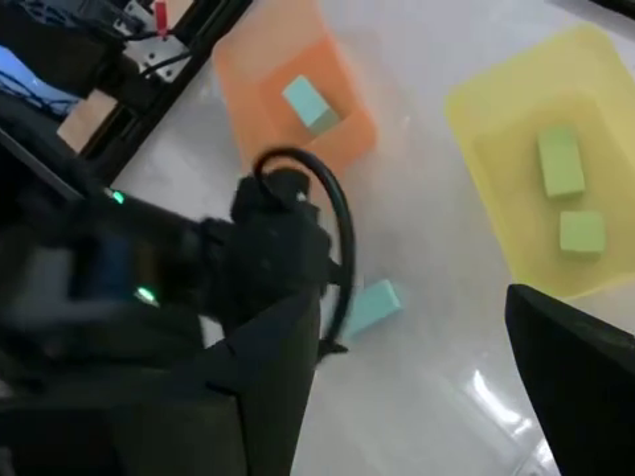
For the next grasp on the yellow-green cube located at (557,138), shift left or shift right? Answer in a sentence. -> In the photo, the yellow-green cube located at (557,138) is found to the right of the gripper.
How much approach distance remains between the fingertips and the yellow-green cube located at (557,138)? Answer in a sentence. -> Depth-wise, along the approach, the yellow-green cube located at (557,138) lies in front of the fingers by 27 centimeters.
